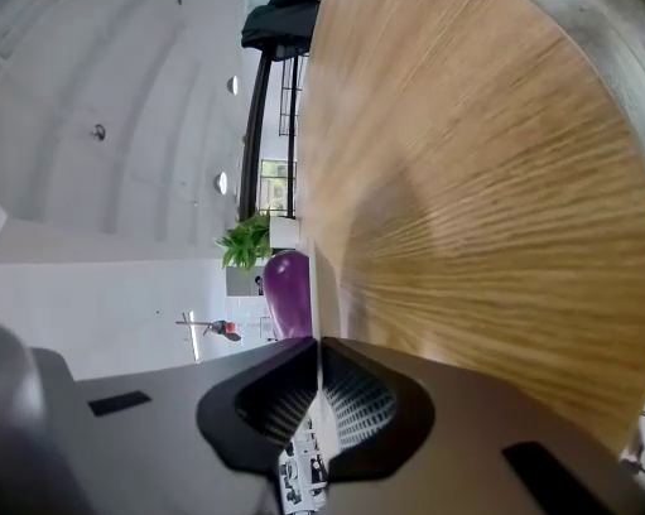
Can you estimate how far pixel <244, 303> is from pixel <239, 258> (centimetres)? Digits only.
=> 496.4
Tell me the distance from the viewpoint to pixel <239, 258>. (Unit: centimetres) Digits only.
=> 51.5
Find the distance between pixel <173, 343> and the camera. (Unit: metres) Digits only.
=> 3.664
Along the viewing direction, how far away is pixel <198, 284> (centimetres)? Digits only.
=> 478.7
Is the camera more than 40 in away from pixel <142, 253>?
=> Yes.
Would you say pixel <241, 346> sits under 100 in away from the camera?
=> No.
